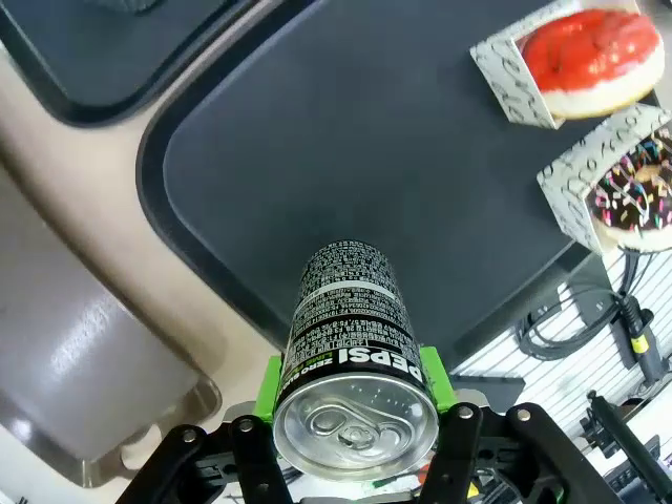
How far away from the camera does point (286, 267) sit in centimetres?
24.7

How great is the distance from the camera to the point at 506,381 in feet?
1.68

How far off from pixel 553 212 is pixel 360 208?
142 millimetres

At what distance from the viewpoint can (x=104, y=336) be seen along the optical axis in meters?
0.26

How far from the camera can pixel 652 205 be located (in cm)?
16.3

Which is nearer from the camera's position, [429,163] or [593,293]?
[429,163]

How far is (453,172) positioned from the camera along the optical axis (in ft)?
0.76

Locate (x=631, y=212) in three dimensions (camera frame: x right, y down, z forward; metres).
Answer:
(0.168, -0.034, 0.175)

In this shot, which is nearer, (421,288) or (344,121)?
(344,121)

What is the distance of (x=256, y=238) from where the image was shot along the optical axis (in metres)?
0.24

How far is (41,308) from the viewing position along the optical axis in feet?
0.79

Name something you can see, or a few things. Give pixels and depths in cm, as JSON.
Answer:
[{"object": "can", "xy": [351, 327], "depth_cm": 12.3}]

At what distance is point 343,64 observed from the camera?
19.7 cm

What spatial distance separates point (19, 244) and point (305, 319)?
9.86 inches

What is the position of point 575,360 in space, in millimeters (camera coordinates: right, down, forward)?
(380, 146, 529)

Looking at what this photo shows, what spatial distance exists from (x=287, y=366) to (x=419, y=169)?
6.18 inches

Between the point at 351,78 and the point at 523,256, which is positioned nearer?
the point at 351,78

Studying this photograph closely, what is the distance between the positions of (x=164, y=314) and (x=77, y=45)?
0.20 metres
